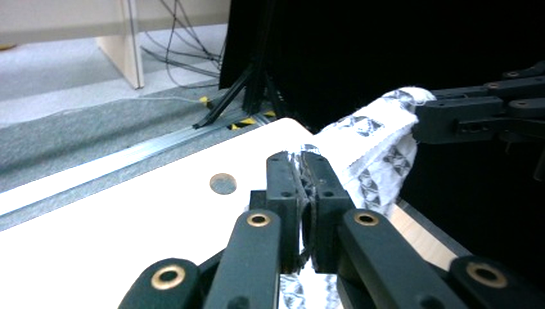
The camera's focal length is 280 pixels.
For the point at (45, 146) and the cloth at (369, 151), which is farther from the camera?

point at (45, 146)

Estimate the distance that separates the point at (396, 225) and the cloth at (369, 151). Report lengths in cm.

41.3

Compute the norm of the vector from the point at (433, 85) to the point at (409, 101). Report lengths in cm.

84.6

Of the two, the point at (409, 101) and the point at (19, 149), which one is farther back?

point at (19, 149)

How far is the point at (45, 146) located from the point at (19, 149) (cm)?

8.3

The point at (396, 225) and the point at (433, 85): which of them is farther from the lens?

point at (433, 85)

